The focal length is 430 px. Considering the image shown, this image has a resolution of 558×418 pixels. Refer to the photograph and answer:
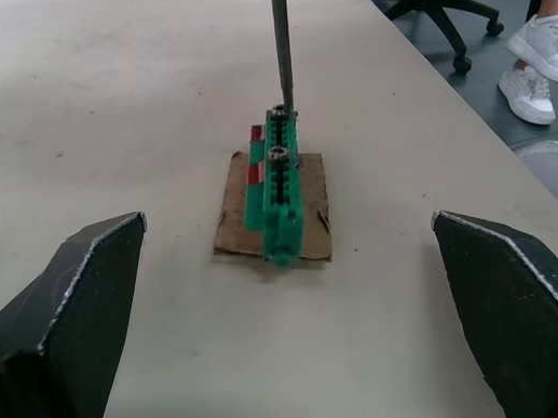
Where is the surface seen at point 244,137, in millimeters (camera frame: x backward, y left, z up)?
(-135, 11, 23)

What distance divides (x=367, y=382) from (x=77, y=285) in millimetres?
57

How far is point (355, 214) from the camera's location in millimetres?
113

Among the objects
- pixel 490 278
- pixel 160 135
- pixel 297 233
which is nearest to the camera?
pixel 490 278

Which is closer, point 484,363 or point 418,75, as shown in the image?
point 484,363

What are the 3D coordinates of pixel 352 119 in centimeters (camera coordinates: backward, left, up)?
(-14.2, -2.4, 3.0)

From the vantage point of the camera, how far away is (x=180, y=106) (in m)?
0.15

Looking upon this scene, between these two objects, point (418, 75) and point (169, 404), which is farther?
point (418, 75)

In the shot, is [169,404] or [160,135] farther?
[160,135]

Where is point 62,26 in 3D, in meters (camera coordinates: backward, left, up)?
(-0.190, 0.101, 0.085)

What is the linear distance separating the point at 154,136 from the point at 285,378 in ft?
0.28

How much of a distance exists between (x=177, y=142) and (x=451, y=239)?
0.08 meters

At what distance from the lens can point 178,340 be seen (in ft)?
0.29

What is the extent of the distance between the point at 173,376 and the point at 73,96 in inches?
4.52

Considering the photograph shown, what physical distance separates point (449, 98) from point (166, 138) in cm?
9.9

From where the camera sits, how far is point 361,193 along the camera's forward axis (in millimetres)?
118

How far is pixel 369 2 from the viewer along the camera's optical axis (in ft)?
0.68

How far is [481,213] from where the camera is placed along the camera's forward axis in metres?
0.12

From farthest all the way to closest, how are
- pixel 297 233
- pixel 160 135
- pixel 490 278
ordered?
pixel 160 135
pixel 297 233
pixel 490 278

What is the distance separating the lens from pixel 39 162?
0.13m

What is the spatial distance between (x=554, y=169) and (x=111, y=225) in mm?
293

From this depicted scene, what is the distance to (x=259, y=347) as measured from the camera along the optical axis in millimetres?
89

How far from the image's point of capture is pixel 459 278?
0.10 m
